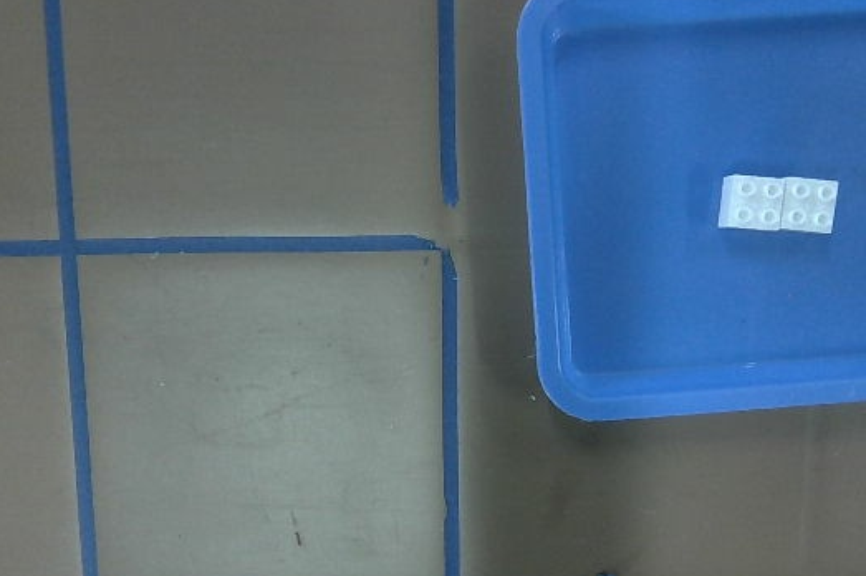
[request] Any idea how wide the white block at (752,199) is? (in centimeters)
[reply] about 3.6cm
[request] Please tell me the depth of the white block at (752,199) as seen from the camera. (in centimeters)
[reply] about 46.8cm
